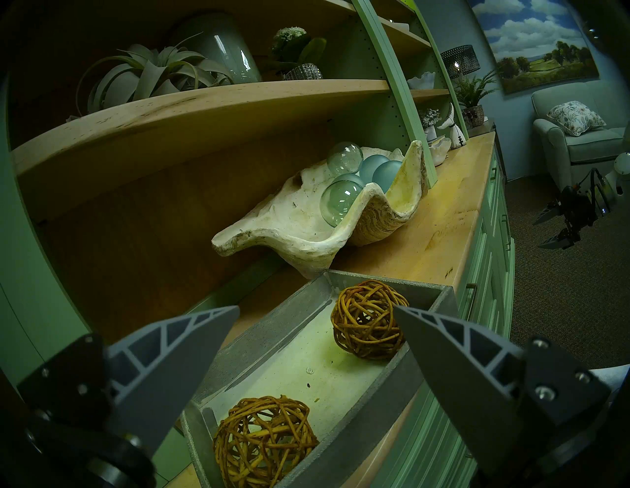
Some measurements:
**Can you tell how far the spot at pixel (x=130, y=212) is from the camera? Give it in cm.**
approx. 43.1cm

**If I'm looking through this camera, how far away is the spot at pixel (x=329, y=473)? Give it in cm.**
approx. 14.0cm

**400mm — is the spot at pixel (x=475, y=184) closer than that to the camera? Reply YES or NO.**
NO

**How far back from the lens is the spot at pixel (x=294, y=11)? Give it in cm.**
approx. 50.0cm

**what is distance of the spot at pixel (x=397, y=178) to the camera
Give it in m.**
approx. 0.445m

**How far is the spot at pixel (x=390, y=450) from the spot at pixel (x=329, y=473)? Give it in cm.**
approx. 5.8cm

